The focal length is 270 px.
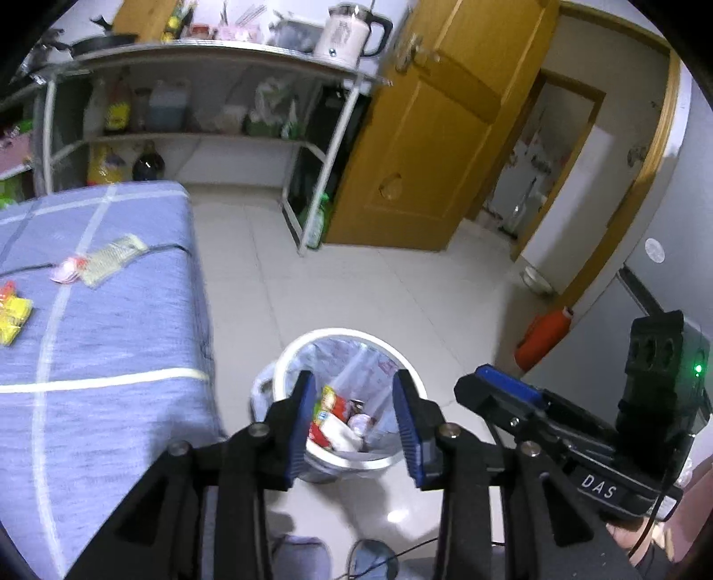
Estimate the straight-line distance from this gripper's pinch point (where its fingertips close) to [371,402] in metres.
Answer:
0.404

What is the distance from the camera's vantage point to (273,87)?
0.692 metres

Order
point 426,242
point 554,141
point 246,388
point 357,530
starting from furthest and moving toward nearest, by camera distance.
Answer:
1. point 554,141
2. point 426,242
3. point 246,388
4. point 357,530

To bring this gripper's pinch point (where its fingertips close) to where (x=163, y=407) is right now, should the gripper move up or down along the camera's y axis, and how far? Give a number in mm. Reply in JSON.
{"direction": "down", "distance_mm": 34}

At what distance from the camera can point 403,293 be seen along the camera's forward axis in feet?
3.705

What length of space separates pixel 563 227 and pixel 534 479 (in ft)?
8.373

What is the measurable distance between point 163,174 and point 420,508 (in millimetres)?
1461

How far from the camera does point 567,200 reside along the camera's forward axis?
5.434 feet

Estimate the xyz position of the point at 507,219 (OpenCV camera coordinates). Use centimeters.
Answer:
(199.3, -111.9, 300.7)

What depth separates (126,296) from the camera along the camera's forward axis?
0.615 ft

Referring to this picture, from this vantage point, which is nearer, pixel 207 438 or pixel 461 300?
pixel 207 438

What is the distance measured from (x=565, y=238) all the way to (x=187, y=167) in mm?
2703

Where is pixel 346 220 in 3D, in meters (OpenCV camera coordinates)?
(-0.028, -0.371, 1.139)

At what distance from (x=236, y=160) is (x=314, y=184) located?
17.31 inches

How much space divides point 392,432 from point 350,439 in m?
0.078

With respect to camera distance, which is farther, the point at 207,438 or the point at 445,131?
the point at 445,131

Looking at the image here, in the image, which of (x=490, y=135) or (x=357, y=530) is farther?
(x=490, y=135)

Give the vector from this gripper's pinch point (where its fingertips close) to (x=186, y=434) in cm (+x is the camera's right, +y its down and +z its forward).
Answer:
(-10.7, 4.8, 0.8)

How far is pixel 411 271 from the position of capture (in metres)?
1.301

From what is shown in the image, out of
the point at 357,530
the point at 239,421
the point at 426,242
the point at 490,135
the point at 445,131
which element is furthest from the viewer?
the point at 426,242

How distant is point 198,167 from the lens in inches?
39.33

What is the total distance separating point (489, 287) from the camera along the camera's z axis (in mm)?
1521

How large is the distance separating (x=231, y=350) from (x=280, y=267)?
16.26 inches

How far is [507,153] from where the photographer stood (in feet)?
6.978

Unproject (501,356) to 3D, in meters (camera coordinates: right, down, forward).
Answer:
(0.644, 0.218, 1.054)

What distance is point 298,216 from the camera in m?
1.156

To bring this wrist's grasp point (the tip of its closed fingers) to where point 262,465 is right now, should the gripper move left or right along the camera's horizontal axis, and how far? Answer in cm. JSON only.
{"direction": "left", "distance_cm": 2.6}
